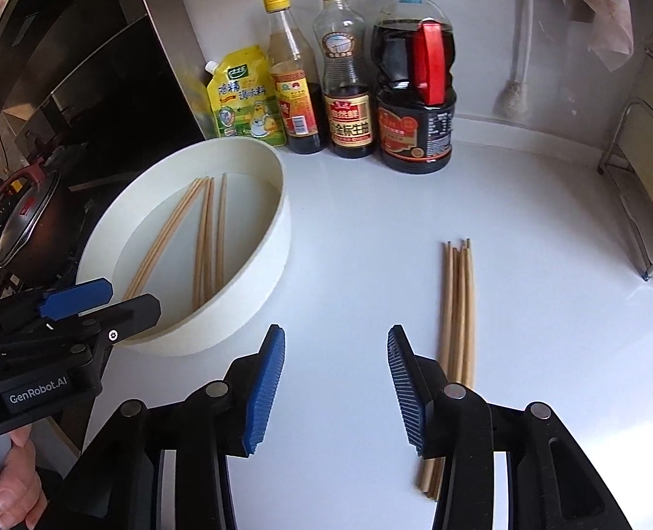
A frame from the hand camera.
What's the z-distance of the surface at (268, 174) from the camera?
A) 35 cm
B) 16 cm
A
If I'm looking through this camera, how far away is the surface at (418, 142)?
A) 32 cm
B) 19 cm
A
How far from the camera would you say the surface at (307, 214) is?
A) 35 cm
B) 19 cm
A
In this picture, how far from the camera is the surface at (347, 251)?
A) 18 cm
B) 31 cm
B
Not the pixel distance, the real one: how far is the surface at (126, 287) from the surface at (268, 174)?
A) 15 cm
B) 23 cm
B
